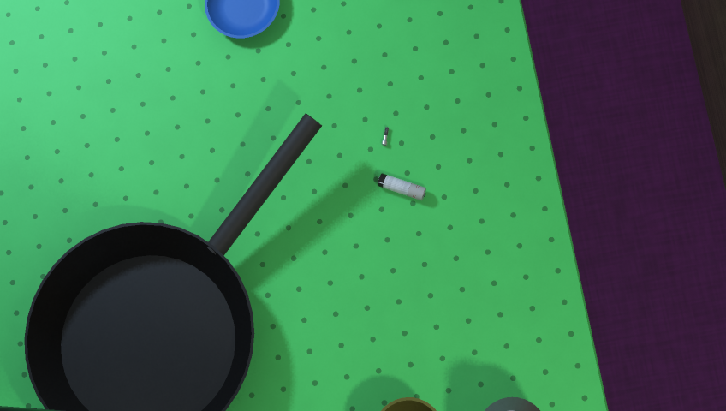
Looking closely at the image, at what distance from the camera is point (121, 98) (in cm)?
185.8

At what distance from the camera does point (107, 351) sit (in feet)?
5.872

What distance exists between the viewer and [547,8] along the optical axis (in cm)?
252.0

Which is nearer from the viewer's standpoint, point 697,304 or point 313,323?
point 313,323

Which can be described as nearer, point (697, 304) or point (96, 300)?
point (96, 300)

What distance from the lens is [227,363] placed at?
1773 millimetres

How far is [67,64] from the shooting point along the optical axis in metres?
1.874

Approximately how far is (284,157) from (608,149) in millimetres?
830

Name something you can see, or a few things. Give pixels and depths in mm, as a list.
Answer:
- battery (401, 187): 1787 mm

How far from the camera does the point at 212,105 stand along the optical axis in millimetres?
1845

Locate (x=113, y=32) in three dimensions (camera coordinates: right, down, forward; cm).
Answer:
(-27.4, -19.0, 187.7)

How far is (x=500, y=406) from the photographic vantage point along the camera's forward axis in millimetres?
1607

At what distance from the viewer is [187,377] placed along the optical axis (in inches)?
69.86

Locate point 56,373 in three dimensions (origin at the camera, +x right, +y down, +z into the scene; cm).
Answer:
(-31.9, 17.5, 178.0)

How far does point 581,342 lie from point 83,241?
52.5 cm

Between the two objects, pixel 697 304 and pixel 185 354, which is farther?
pixel 697 304

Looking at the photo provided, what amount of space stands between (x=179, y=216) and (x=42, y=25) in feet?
0.893

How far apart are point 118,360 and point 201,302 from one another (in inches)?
4.16
